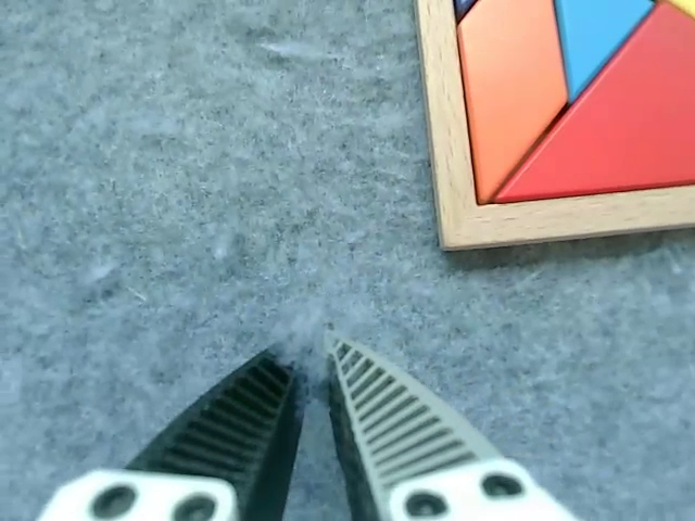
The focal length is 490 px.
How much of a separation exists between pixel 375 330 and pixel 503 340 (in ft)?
0.112

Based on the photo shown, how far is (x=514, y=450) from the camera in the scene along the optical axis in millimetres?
127

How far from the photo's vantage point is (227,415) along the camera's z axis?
97 millimetres

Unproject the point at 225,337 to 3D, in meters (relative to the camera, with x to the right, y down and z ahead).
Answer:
(-0.034, 0.021, 0.139)

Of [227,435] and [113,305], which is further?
[113,305]

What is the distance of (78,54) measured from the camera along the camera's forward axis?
153 millimetres

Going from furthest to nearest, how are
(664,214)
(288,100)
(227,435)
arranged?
(288,100)
(664,214)
(227,435)

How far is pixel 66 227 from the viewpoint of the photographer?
0.486ft

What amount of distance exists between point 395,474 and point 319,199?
0.080 metres

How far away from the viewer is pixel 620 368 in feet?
0.415

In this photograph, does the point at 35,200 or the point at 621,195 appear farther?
the point at 35,200

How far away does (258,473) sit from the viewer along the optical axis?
8.3 centimetres

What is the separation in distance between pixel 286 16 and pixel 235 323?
0.092 metres

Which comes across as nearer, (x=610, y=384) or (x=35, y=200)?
(x=610, y=384)

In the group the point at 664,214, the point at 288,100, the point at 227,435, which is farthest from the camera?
the point at 288,100

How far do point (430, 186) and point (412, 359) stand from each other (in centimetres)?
4.8

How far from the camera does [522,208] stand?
0.414ft

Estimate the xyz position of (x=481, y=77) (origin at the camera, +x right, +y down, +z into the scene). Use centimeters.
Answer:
(3.5, -4.8, 12.8)

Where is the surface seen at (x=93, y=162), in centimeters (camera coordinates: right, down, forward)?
(-7.6, -3.0, 14.9)

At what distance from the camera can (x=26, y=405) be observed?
144 millimetres

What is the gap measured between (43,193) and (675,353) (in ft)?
0.602

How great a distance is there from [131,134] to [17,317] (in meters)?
0.065

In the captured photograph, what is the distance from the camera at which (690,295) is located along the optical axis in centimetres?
12.6
